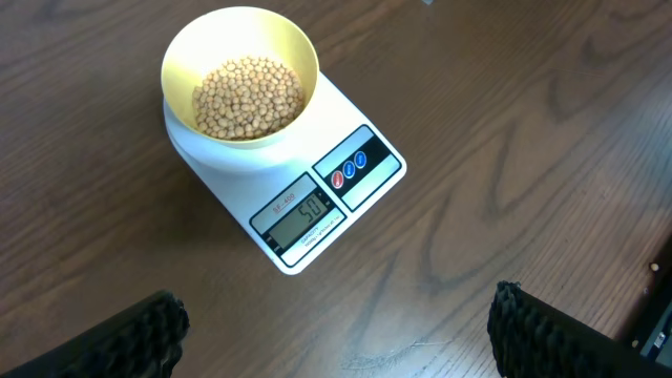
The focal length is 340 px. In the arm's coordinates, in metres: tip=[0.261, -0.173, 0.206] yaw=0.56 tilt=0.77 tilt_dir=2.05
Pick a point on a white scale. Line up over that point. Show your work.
White scale: pixel (297, 200)
Going straight down, the gripper lands at: (318, 303)
Error right in the picture ≈ -0.021 m
Error up in the picture ≈ 0.087 m
Picture right, in the arm's axes = (cos(yaw), sin(yaw)) = (cos(0.56), sin(0.56)) = (0.847, 0.531)
Picture up, in the arm's axes = (-sin(yaw), cos(yaw)) = (-0.531, 0.847)
Move = error right × picture right + error up × picture up = -0.021 × (0.847, 0.531) + 0.087 × (-0.531, 0.847) = (-0.064, 0.063) m
New position = tip + move = (0.261, -0.173) + (-0.064, 0.063) = (0.197, -0.110) m
Distance to move = √((-0.064)² + 0.063²) = 0.090 m
Lined up to begin with (within 0.02 m)? 0.090 ≥ 0.02, so no
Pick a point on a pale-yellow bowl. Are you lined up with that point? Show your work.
Pale-yellow bowl: pixel (238, 32)
Going straight down, the gripper lands at: (318, 303)
Error right in the picture ≈ -0.076 m
Error up in the picture ≈ 0.220 m
Picture right, in the arm's axes = (cos(yaw), sin(yaw)) = (cos(0.56), sin(0.56)) = (0.847, 0.531)
Picture up, in the arm's axes = (-sin(yaw), cos(yaw)) = (-0.531, 0.847)
Move = error right × picture right + error up × picture up = -0.076 × (0.847, 0.531) + 0.220 × (-0.531, 0.847) = (-0.181, 0.146) m
New position = tip + move = (0.261, -0.173) + (-0.181, 0.146) = (0.080, -0.027) m
Distance to move = √((-0.181)² + 0.146²) = 0.233 m
Lined up (within 0.02 m)? 0.233 ≥ 0.02, so no
